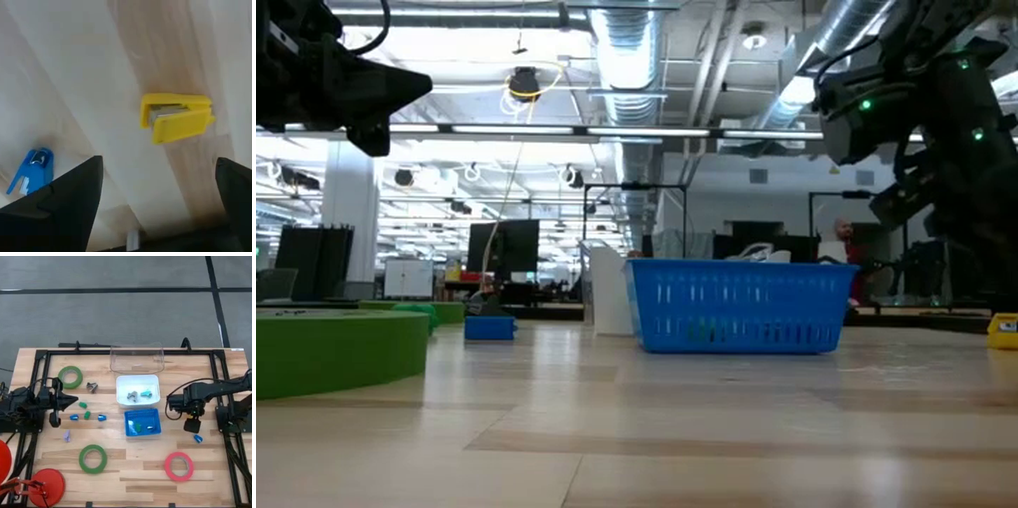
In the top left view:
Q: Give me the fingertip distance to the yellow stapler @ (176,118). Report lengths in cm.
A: 2.5 cm
